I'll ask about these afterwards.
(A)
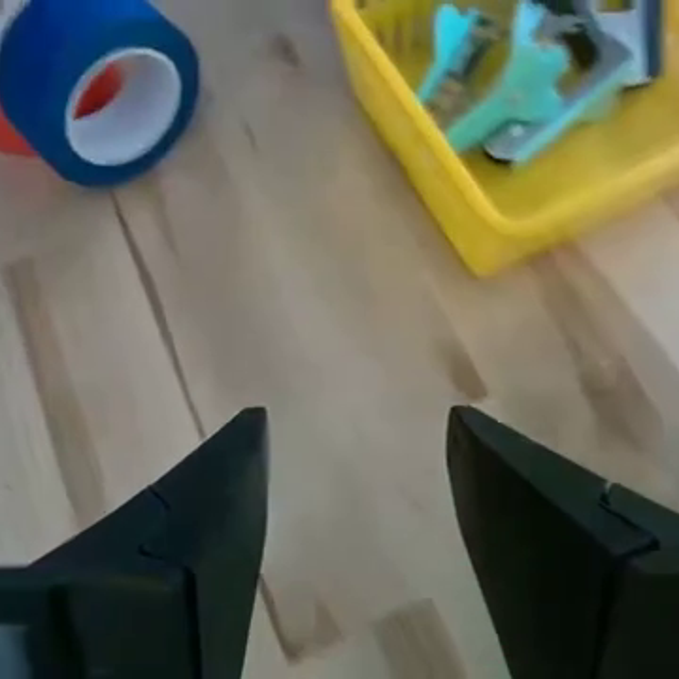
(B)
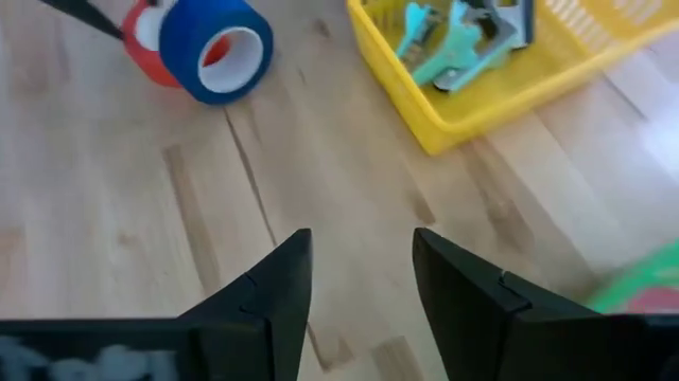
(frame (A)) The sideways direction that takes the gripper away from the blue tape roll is right.
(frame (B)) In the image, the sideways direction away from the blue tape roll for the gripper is right.
